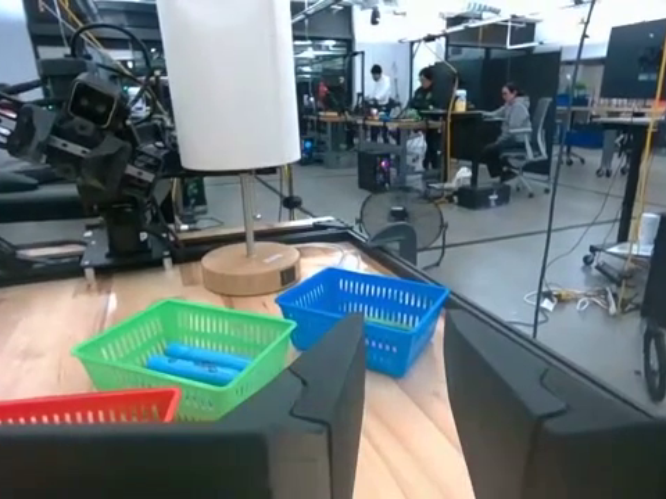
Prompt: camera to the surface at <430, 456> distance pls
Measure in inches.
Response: Measured from the camera, the surface at <430, 456> is 12.8 in away.

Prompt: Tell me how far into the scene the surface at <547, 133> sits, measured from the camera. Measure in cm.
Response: The surface at <547, 133> appears at a camera distance of 500.2 cm.

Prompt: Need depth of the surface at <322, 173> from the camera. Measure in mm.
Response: From the lens, the surface at <322, 173> is about 5728 mm away.

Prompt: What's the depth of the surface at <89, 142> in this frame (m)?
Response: Looking through the camera, the surface at <89, 142> is about 0.526 m away.

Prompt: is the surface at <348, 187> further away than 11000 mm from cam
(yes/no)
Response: No.

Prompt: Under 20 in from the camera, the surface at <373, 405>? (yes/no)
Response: Yes.

